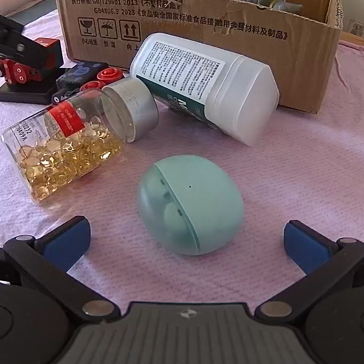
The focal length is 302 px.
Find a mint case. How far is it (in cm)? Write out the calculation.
Location: (192, 204)
Endpoints: (146, 227), (232, 181)
Apparent span = √((232 - 146)² + (227 - 181)²) = 98 px
Physical span ≈ 4.8 cm
Distance = focal length × physical span / apparent span = 302 × 4.8 / 98 = 14.8 cm
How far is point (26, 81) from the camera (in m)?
0.23
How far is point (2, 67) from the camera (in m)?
0.23
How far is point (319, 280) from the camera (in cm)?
6.6
